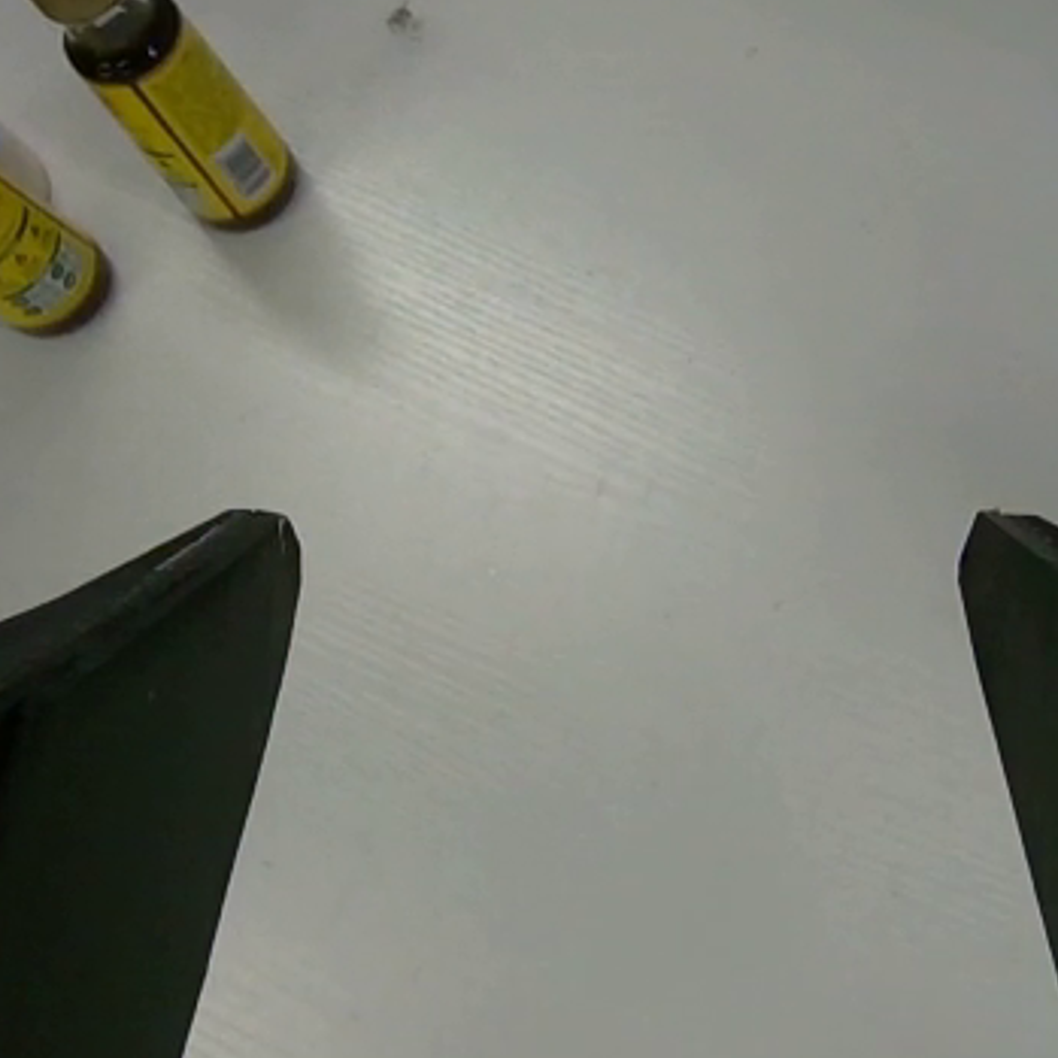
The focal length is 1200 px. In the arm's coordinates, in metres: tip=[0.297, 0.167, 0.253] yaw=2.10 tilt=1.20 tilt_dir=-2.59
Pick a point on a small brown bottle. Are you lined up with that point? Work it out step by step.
Small brown bottle: pixel (165, 86)
Going straight down, the gripper lands at: (690, 701)
Error right in the image ≈ -0.157 m
Error up in the image ≈ 0.177 m
Image right, in the arm's axes = (cos(yaw), sin(yaw)) = (cos(2.10), sin(2.10)) = (-0.505, 0.863)
Image up, in the arm's axes = (-sin(yaw), cos(yaw)) = (-0.863, -0.505)
Move = error right × image right + error up × image up = -0.157 × (-0.505, 0.863) + 0.177 × (-0.863, -0.505) = (-0.073, -0.225) m
New position = tip + move = (0.297, 0.167) + (-0.073, -0.225) = (0.224, -0.058) m
Length of the move = √((-0.073)² + (-0.225)²) = 0.237 m
Lined up (within 0.02 m)? 0.237 ≥ 0.02, so no
